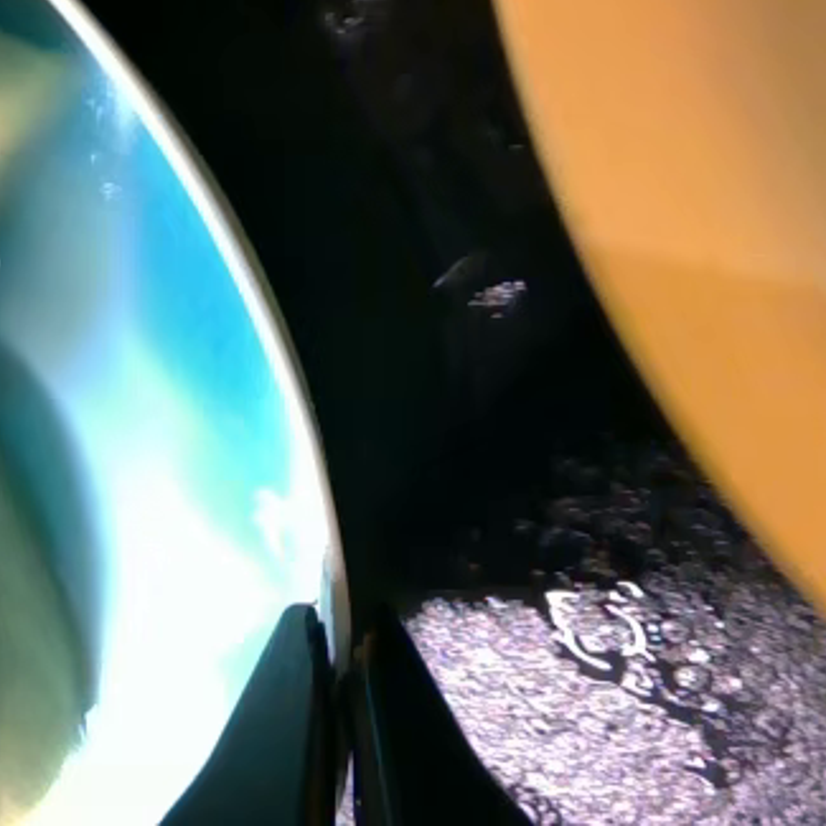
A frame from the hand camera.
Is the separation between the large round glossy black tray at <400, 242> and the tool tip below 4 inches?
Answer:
yep
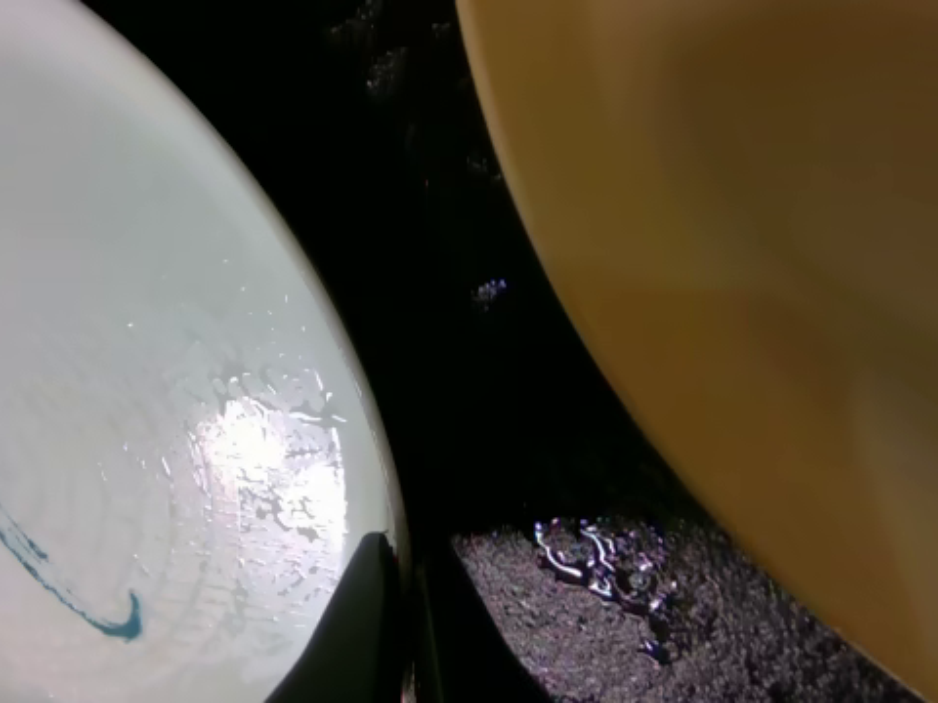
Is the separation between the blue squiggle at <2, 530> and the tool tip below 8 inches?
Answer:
yep
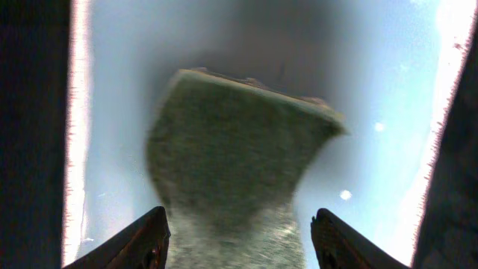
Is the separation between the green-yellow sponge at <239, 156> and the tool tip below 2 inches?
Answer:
yep
